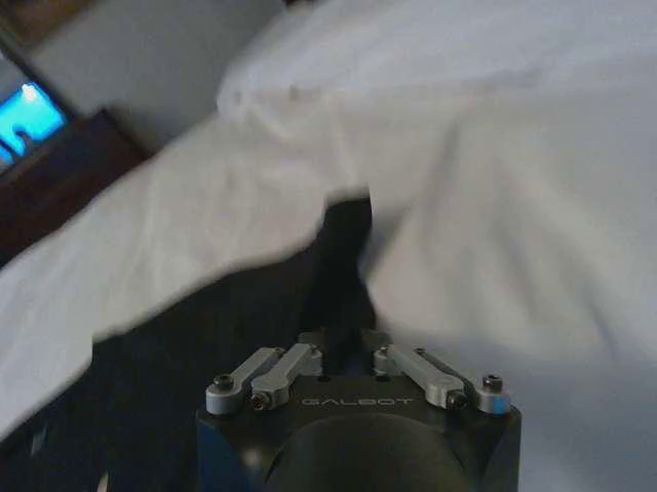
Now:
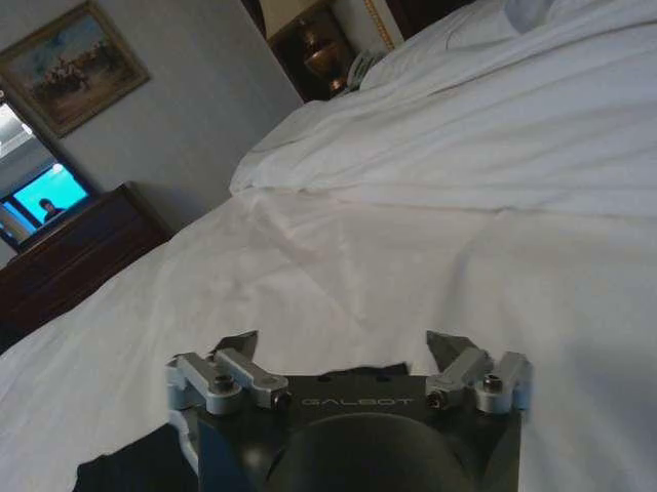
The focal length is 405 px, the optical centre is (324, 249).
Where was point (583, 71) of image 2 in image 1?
out of view
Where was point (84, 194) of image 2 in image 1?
[62, 119]
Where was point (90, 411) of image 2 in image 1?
[98, 304]
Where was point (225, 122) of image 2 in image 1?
[207, 37]
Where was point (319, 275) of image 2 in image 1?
[315, 167]
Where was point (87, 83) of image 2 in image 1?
out of view
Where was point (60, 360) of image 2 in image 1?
[59, 269]
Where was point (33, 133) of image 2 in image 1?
[0, 48]
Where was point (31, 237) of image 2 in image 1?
[10, 163]
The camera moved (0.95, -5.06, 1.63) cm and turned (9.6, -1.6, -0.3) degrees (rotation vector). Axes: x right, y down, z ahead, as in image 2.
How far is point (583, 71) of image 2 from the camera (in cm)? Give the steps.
In image 1: out of view, so can't triangulate
Depth by eye ≈ 33.8 cm
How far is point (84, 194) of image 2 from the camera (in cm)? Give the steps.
In image 1: (62, 119)
Lens distortion: small
With the camera's turn undone = (62, 119) rotated by (-9.6, 1.6, 0.3) degrees = (88, 191)
Shift in x = 88 - 84 = 4 px, too small to triangulate
Depth by eye ≈ 301.4 cm
